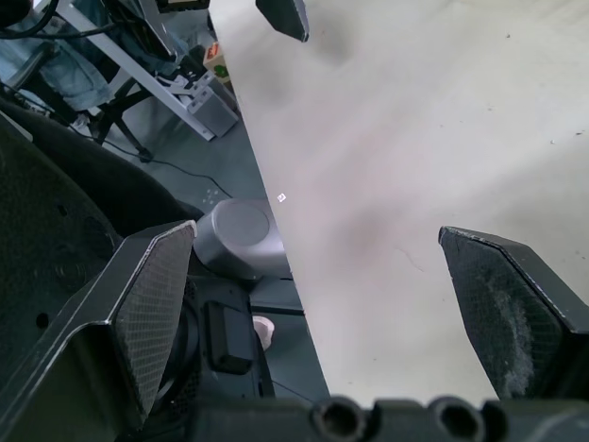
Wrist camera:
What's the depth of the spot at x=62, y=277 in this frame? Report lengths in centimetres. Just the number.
17.8
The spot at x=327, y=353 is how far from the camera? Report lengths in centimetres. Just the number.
15.9
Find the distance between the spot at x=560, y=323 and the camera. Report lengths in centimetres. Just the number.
6.0
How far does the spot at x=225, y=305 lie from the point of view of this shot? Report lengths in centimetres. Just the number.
33.7
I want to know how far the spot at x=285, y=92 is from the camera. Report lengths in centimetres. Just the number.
24.2
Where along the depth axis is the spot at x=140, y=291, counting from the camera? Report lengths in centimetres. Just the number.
6.9
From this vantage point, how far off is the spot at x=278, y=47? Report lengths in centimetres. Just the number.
26.5
